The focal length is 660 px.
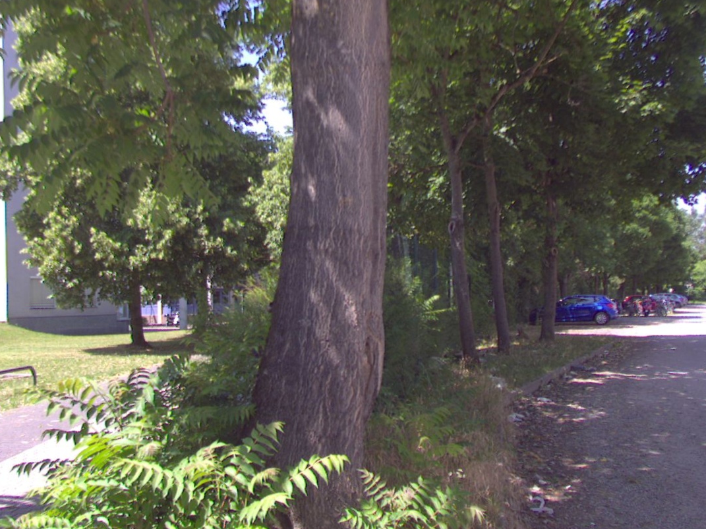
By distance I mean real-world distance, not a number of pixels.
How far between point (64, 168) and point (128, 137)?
0.38 metres

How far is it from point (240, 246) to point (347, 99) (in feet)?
51.6

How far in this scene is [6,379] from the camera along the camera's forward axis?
11.1 metres

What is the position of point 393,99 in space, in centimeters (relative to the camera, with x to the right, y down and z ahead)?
(18, -75, 310)

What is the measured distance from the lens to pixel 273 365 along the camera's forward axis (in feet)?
17.5

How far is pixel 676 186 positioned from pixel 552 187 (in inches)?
180

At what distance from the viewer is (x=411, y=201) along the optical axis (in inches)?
628

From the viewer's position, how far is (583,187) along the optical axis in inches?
583

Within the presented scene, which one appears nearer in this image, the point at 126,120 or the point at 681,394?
the point at 126,120

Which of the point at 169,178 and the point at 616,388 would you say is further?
the point at 616,388

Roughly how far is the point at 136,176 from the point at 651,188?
17620 millimetres

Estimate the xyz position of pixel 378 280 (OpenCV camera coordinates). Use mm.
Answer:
(108, 72, 2946)

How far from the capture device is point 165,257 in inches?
641

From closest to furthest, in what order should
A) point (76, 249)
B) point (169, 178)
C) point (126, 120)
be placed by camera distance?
1. point (126, 120)
2. point (169, 178)
3. point (76, 249)

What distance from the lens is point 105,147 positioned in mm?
3435

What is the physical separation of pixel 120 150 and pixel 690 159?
1627 cm

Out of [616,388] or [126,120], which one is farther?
[616,388]

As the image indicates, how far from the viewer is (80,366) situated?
13.8 metres

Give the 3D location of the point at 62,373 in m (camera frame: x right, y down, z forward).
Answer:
(-5.49, 2.01, 12.11)

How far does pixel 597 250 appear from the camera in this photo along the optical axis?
112 ft

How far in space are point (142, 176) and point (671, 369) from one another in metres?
11.2

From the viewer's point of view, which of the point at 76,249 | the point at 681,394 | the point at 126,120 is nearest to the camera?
the point at 126,120

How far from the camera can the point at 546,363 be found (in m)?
11.0
